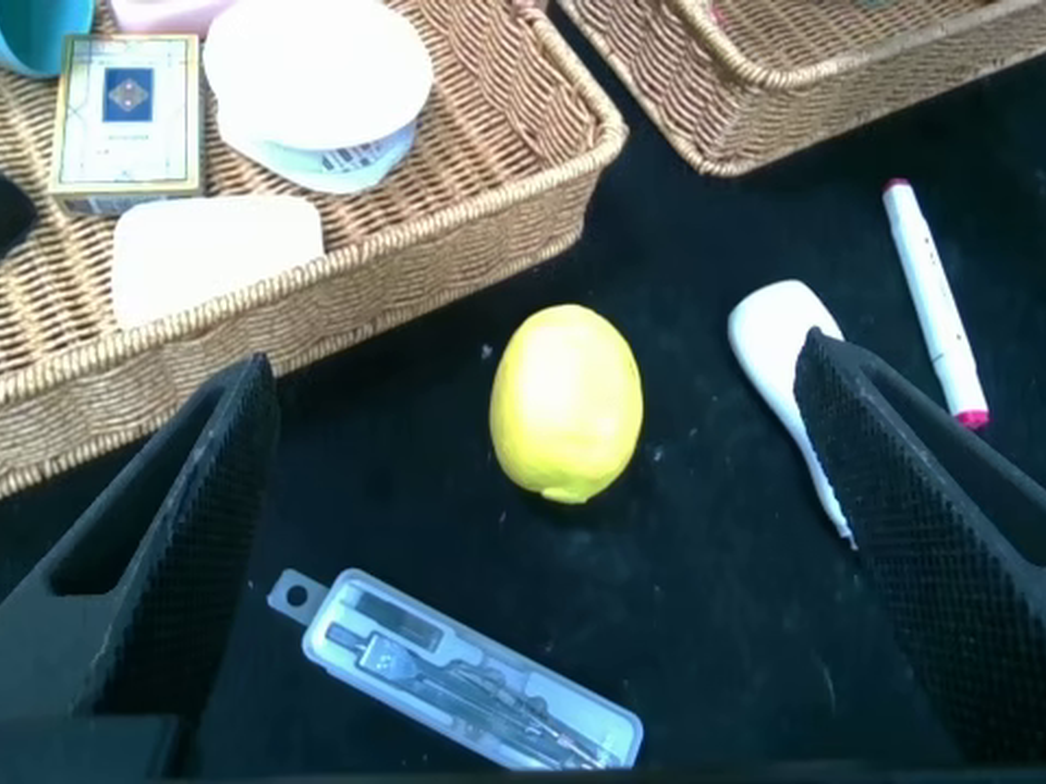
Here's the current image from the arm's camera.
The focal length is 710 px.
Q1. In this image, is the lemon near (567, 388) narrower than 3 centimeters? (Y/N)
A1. N

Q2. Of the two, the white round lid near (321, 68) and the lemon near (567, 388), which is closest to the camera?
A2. lemon

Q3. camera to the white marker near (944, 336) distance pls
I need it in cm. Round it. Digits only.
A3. 36

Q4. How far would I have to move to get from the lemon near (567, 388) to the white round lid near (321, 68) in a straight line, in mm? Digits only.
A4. 196

